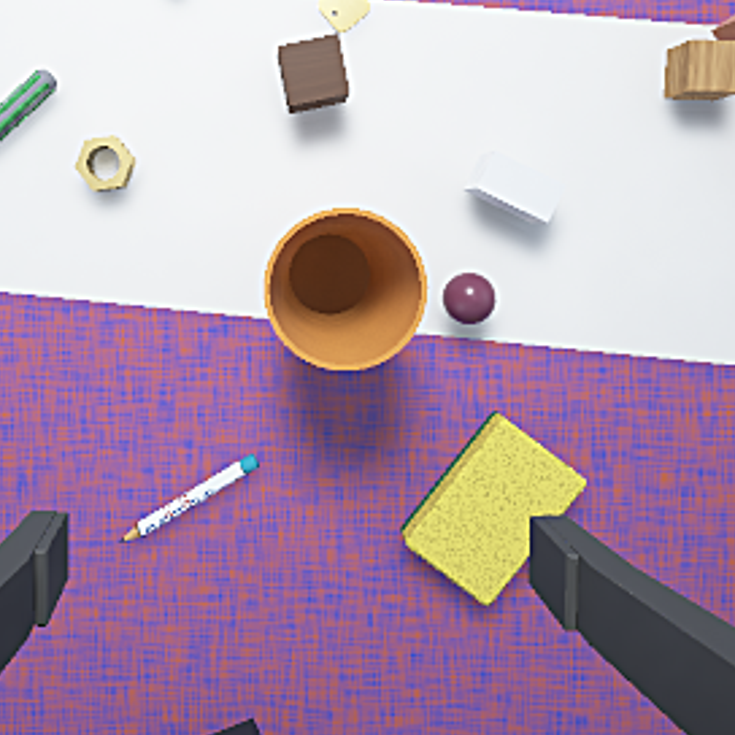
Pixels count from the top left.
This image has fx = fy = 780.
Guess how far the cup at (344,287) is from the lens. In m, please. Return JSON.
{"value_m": 0.496}
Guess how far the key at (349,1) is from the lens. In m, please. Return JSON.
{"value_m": 0.463}
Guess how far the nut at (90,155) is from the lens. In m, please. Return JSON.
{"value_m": 0.453}
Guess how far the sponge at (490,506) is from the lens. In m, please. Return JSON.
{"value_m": 0.513}
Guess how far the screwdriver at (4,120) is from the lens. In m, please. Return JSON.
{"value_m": 0.439}
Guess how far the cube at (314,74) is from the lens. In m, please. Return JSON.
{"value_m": 0.438}
